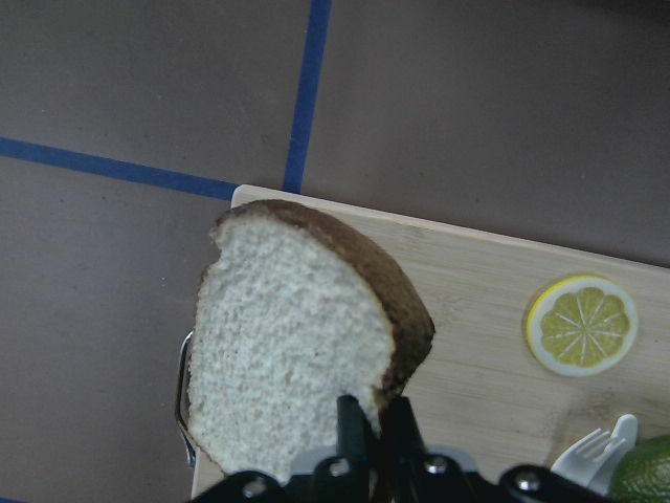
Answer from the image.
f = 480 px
Q1. I need the actual distance from the surface at 101,355 to the surface at 125,150, not the on-screen one. (Unit: millimeters)
A1. Roughly 125 millimeters.

Q2. How far is the surface at 461,463 to the surface at 456,221 (millimeters)?
A2. Close to 164 millimeters.

Q3. Let me know whether the surface at 646,321 is farther from the camera than 100 millimeters.
A3. yep

Q4. Is the surface at 461,463 nearer to the camera than the surface at 138,152, or the other way round?
A4. Closer: the surface at 461,463

Q5. Say the depth of the surface at 125,150. (Unit: millimeters)
A5. Looks like 261 millimeters.

